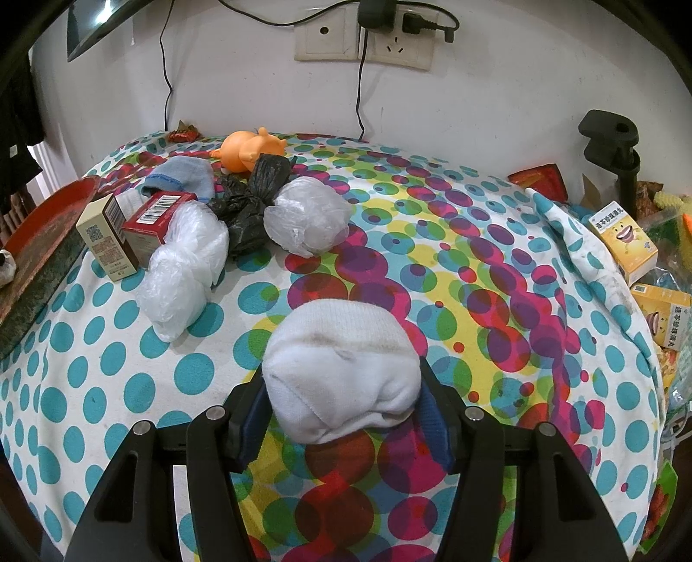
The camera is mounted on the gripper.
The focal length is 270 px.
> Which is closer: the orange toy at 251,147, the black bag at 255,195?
The black bag
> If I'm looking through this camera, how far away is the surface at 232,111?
31.6 cm
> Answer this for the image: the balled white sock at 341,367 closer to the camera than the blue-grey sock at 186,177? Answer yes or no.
Yes
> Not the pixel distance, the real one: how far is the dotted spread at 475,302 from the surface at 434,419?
10.0 cm
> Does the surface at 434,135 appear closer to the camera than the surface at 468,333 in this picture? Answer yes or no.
No
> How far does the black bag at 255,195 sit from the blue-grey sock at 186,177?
7.3 cm
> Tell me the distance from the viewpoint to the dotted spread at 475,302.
15.4 cm
